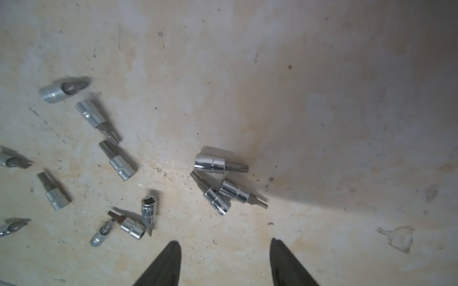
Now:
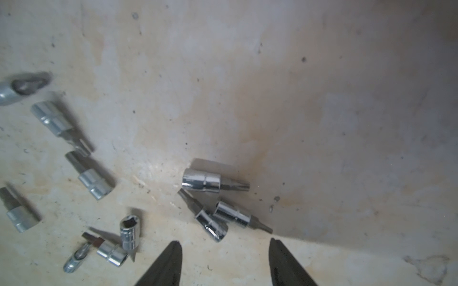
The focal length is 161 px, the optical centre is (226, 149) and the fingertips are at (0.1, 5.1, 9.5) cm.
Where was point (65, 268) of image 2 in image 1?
[92, 242]
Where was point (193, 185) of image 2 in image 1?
[203, 166]
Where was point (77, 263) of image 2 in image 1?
[102, 238]
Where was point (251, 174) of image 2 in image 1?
[250, 159]
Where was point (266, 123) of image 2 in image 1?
[262, 117]
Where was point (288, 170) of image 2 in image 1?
[279, 155]
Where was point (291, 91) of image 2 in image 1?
[280, 91]
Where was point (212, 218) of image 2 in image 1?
[218, 196]
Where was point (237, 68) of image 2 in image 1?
[239, 73]
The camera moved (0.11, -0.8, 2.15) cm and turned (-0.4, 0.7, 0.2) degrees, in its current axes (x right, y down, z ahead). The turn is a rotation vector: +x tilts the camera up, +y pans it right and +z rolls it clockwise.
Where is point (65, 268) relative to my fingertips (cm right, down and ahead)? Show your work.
In image 1: (92, 242)
Lens distortion: small
With the camera's turn undone = (92, 242) rotated by (0.4, -0.7, -0.2) degrees = (90, 242)
Shift in y = 242 - 268 = -26 px
Pixels from centre = 242 - 149 = 93 px
Depth = (focal length * move down - pixels from centre * move ahead) / shift = (161 * (-0.8) - 93 * 2.15) / (-26) = (-128.8 - 199.95) / (-26) = -328.75 / (-26) = 12.6 cm
Right of the camera ≈ -12.7 cm
Down from the camera ≈ 8.7 cm
From the fingertips = (right, down, depth) - fingertips = (-12.7, 8.7, 12.6) - (0.1, 5.1, 9.5) = (-12.8, 3.6, 3.1) cm
Between the fingers? no
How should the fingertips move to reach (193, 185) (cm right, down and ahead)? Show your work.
In image 1: (203, 166)
Lens distortion: small
With the camera's turn undone = (203, 166) rotated by (0.4, -0.7, -0.2) degrees = (201, 165)
Shift in y = 165 - 185 = -20 px
Pixels from centre = 165 - 149 = 16 px
Depth = (focal length * move down - pixels from centre * move ahead) / shift = (161 * (-0.8) - 16 * 2.15) / (-20) = (-128.8 - 34.4) / (-20) = -163.2 / (-20) = 8.2 cm
Right of the camera = (x - centre x) * depth / focal length = (193 - 226) * 8.2 / 161 = -1.7 cm
Down from the camera = (y - centre y) * depth / focal length = (185 - 149) * 8.2 / 161 = 1.8 cm
From the fingertips = (right, down, depth) - fingertips = (-1.7, 1.8, 8.2) - (0.1, 5.1, 9.5) = (-1.8, -3.3, -1.3) cm
Between the fingers? no
